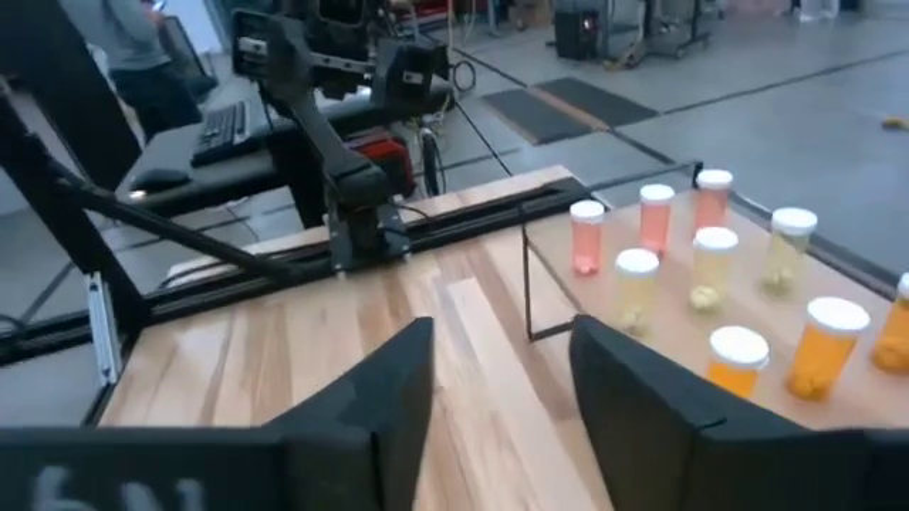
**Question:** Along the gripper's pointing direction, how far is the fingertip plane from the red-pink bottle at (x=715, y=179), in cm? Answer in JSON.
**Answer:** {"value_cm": 28.5}

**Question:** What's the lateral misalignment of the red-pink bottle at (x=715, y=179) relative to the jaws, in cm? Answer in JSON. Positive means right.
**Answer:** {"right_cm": 20.2}

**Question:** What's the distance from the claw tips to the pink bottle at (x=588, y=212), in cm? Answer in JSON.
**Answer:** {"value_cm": 30.3}

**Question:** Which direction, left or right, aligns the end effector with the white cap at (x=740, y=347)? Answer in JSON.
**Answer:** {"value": "right"}

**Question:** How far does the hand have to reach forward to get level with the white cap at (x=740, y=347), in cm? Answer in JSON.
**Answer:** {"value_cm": 10.9}

